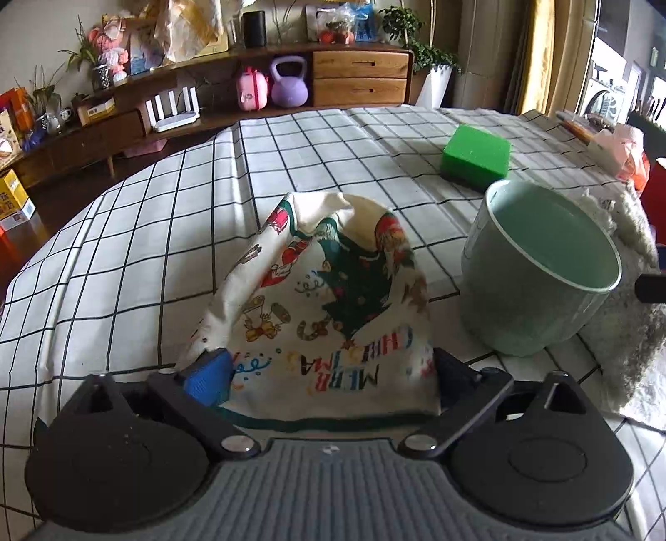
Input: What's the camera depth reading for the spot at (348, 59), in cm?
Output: Its depth is about 116.8 cm.
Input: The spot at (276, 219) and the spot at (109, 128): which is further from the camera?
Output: The spot at (109, 128) is more distant.
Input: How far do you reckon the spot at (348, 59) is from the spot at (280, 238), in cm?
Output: That's roughly 138.3 cm.
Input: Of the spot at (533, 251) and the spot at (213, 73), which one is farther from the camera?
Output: The spot at (213, 73) is farther.
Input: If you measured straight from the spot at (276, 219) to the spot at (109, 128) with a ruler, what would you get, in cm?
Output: Straight line: 147.0 cm.
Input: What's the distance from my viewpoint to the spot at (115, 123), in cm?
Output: It's 104.8 cm away.
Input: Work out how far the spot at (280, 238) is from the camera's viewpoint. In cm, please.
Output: About 17.6 cm from the camera.
